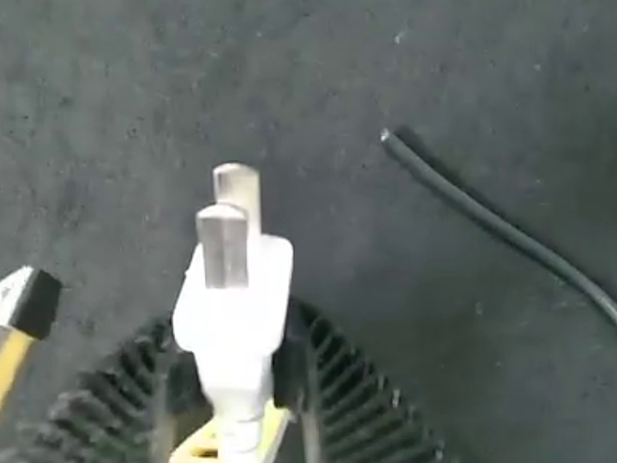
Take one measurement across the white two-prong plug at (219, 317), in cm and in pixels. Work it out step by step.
Actual span ~ 1.7 cm
Edge pixels: (174, 309), (283, 329)
Span in pixels = sqrt((283 - 174)**2 + (329 - 309)**2) = 111 px
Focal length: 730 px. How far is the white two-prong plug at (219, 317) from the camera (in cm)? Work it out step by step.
Depth = focal length * actual span / span in pixels = 730 * 1.7 / 111 = 11.2 cm
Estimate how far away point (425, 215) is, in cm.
22.1
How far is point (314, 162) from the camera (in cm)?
22.6
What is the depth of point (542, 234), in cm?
21.5
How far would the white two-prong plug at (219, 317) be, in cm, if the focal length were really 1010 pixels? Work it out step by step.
Depth = focal length * actual span / span in pixels = 1010 * 1.7 / 111 = 15.5 cm
